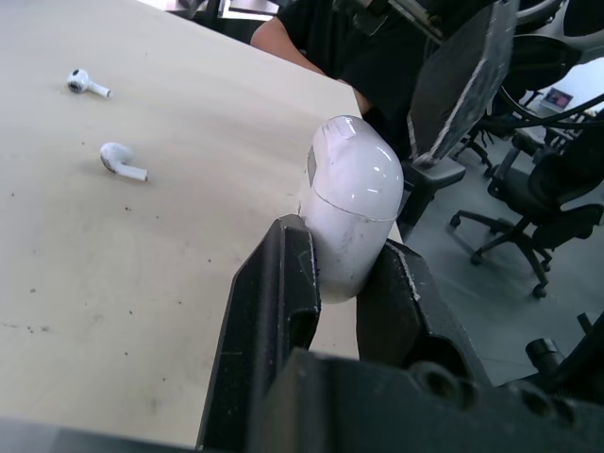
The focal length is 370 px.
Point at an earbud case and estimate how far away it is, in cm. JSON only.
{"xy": [348, 236], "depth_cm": 7.5}
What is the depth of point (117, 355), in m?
0.133
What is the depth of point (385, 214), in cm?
7.6
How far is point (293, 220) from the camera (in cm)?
7.9
